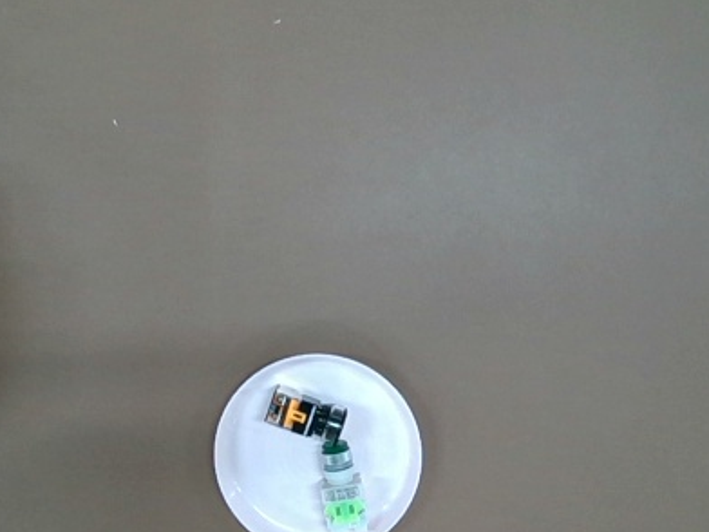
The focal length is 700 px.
<question>Find the depth of the switch at <306, 413>. Tell me briefly.</question>
<answer>Looking through the camera, the switch at <306, 413> is about 59.8 cm away.</answer>
<question>What's the distance to the surface at <404, 373> from the camera position? Tell me briefly.</question>
<answer>The distance between the lens and the surface at <404, 373> is 62.8 cm.</answer>
<question>Estimate depth: the surface at <539, 134>. Tell me briefly.</question>
<answer>The camera sees the surface at <539, 134> at a depth of 62.4 cm.</answer>
<question>Given 50 cm, is the plate at <272, 480> nearer the camera than that? True or false?</question>
<answer>false</answer>
<question>please estimate depth for the surface at <590, 489>
Tell me briefly.</question>
<answer>The distance from the camera to the surface at <590, 489> is 63.1 cm.</answer>
<question>the depth at the surface at <331, 38>? Tell me briefly.</question>
<answer>The surface at <331, 38> appears at a camera distance of 62.2 cm.</answer>
<question>From where this photo was taken, how far away is the surface at <306, 152>? Tell me briefly.</question>
<answer>The camera sees the surface at <306, 152> at a depth of 62.4 cm.</answer>
